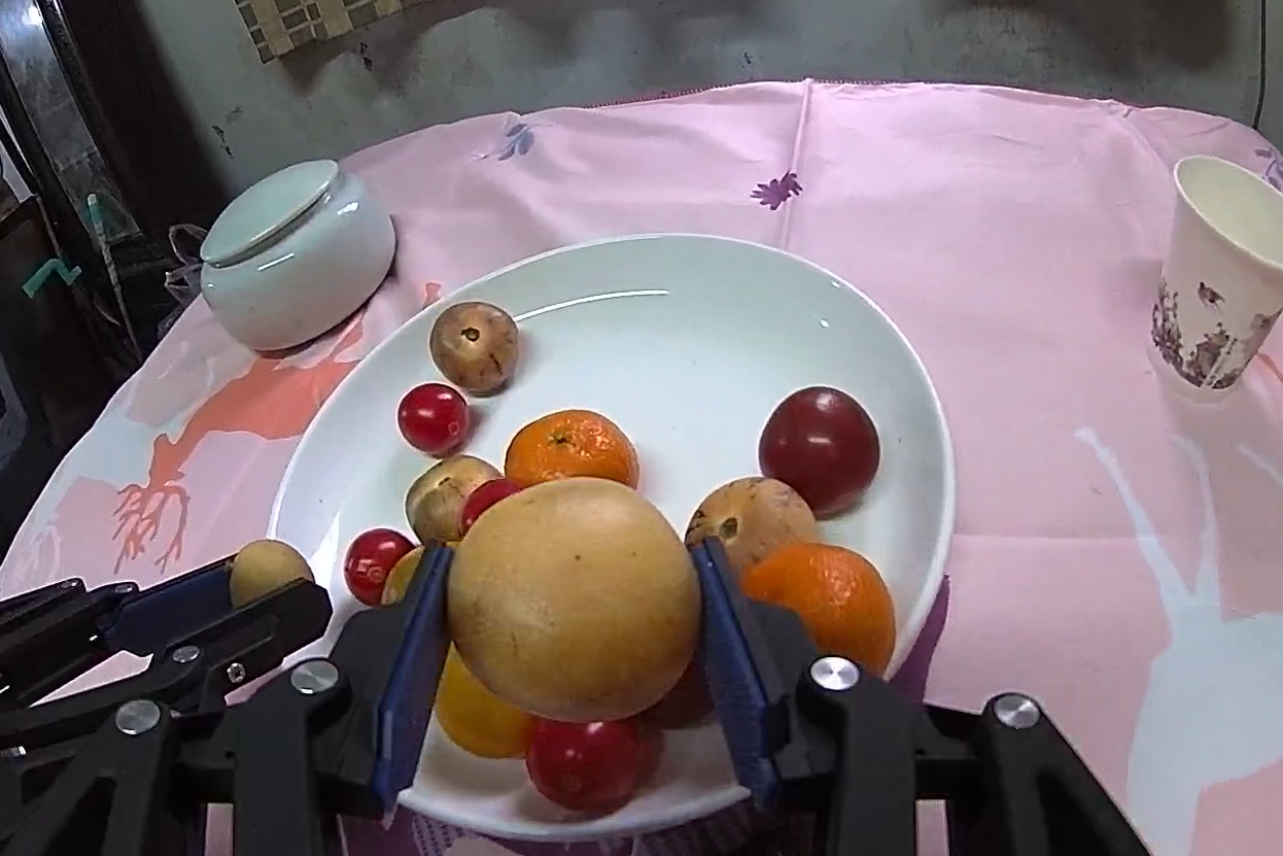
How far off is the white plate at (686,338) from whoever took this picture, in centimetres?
27.3 centimetres
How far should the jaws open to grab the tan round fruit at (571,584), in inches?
1.7 inches
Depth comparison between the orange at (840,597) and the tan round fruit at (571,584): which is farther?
the orange
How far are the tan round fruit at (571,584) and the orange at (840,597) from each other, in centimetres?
6.7 centimetres
